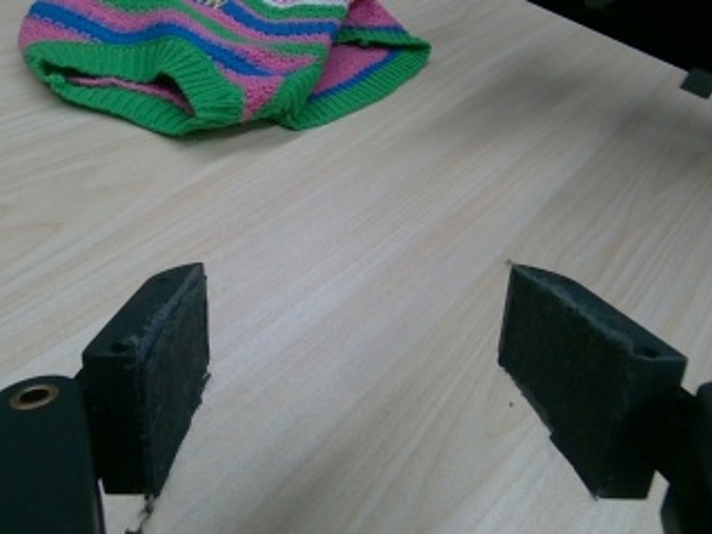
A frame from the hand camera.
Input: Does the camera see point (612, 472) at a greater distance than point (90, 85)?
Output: No
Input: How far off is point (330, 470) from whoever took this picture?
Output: Roughly 14.6 cm
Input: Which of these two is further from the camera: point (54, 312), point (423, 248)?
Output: Point (423, 248)
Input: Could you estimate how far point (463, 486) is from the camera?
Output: Roughly 15.2 cm
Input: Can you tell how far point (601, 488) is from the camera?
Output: Roughly 7.5 cm
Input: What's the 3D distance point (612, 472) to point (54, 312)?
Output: Roughly 16.5 cm
